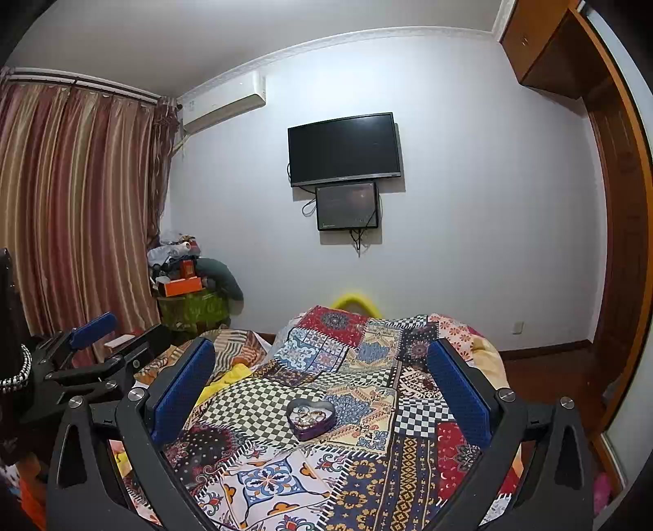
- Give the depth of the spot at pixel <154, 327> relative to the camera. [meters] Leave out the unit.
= 0.14
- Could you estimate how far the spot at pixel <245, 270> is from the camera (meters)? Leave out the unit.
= 1.95
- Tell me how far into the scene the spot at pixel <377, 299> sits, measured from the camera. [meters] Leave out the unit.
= 1.66
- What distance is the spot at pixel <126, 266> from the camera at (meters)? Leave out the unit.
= 1.57
